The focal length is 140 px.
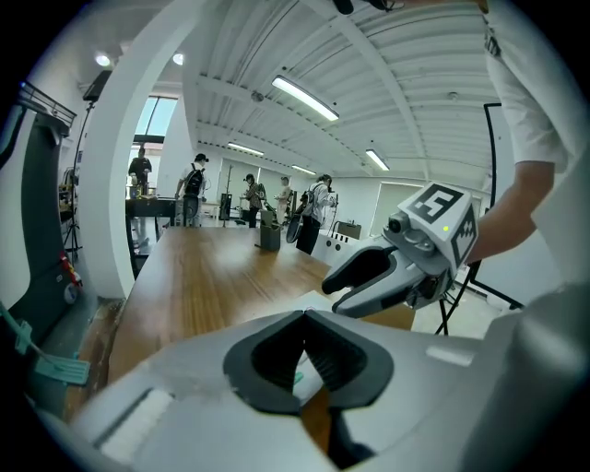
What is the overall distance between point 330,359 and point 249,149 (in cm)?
500.2

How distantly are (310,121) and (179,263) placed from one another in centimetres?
340.9

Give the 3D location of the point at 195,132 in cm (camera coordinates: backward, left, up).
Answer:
(-293.1, 299.7, 312.8)

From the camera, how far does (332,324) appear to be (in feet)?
0.26

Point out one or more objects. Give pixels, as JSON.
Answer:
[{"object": "pack", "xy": [298, 373]}]

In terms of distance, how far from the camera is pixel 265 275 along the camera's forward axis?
384mm

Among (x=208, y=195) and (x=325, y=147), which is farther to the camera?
(x=208, y=195)

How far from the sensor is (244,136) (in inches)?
136.16

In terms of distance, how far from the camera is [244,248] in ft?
1.83

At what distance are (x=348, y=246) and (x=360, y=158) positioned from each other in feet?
10.26

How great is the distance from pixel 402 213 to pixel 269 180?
540.0cm

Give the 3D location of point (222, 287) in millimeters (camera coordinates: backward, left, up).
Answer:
(-286, 172, -111)

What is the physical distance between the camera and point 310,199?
6.185 feet

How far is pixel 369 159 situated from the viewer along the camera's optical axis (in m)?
3.52

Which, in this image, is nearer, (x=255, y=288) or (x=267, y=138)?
(x=255, y=288)

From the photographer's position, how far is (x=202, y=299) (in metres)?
0.23

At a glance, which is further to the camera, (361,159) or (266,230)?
(361,159)

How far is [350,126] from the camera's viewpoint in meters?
2.31
